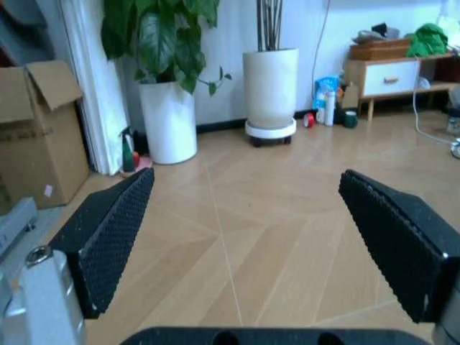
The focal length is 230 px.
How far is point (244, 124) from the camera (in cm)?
216.1
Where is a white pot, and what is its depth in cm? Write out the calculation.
Location: (168, 107)
Opposite edges: (145, 125), (194, 121)
Apparent size = √((194 − 145)² + (125 − 121)²) = 49 px
True size ≈ 33.2 cm
Depth = focal length × true size ÷ apparent size = 230 × 33.2 ÷ 49 = 155.8 cm
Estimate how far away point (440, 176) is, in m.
1.259
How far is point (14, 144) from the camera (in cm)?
112.5
